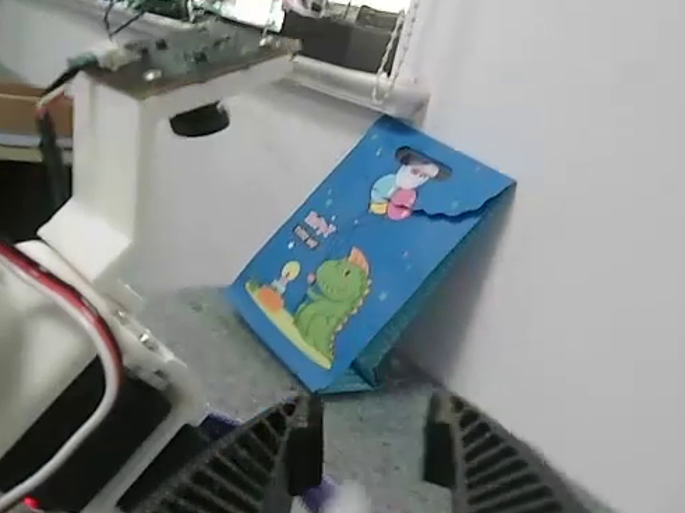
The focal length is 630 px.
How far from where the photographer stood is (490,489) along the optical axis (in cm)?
9.3

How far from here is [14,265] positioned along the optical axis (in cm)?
12.9

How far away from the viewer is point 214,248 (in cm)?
96.1

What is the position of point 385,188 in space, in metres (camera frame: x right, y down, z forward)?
(0.043, -0.066, 0.618)

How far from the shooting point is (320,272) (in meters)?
0.610

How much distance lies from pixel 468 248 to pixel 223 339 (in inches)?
9.83

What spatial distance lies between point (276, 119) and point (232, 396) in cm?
42.4

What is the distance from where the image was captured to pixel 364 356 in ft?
1.801

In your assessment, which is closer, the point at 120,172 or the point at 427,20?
the point at 120,172

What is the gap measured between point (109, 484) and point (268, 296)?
0.490 metres

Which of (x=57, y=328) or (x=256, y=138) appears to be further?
(x=256, y=138)

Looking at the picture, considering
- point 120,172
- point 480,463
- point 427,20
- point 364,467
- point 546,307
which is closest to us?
point 480,463

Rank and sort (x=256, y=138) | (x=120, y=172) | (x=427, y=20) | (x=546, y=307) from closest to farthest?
(x=120, y=172)
(x=546, y=307)
(x=427, y=20)
(x=256, y=138)

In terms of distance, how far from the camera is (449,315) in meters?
0.612

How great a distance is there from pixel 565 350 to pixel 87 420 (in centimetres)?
45.3

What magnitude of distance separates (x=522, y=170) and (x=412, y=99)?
0.142m

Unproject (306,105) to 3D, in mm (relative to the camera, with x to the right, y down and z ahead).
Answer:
(-44, -184, 779)

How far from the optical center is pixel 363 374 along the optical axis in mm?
565

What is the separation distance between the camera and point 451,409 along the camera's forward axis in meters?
0.116

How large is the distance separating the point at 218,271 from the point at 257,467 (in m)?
0.867

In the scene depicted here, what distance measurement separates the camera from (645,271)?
18.31 inches

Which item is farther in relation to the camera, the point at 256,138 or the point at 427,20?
the point at 256,138

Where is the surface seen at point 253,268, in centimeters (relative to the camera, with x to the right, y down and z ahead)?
(-9.3, 1.3, 66.1)
